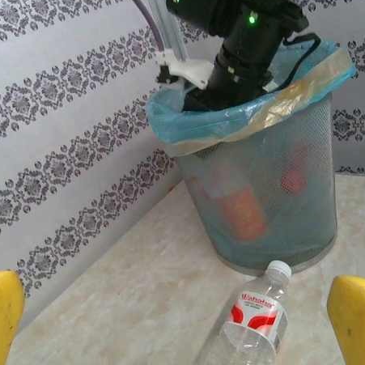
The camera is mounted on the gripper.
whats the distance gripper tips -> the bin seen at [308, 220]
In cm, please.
39.1

